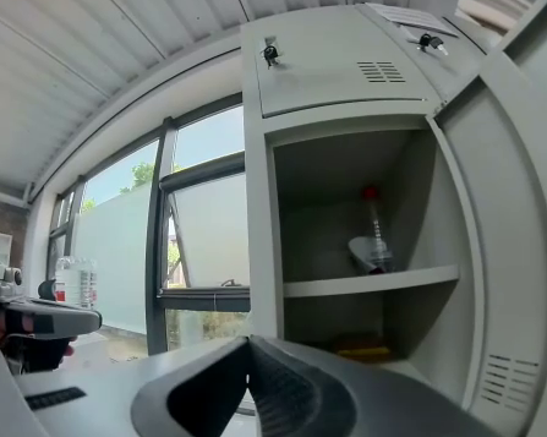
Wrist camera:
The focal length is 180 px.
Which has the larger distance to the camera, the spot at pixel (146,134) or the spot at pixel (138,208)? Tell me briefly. The farther one is the spot at pixel (146,134).
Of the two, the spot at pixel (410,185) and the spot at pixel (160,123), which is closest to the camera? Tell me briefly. the spot at pixel (410,185)
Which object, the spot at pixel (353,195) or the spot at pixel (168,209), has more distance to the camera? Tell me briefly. the spot at pixel (168,209)
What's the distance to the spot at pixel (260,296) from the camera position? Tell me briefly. About 19 cm.
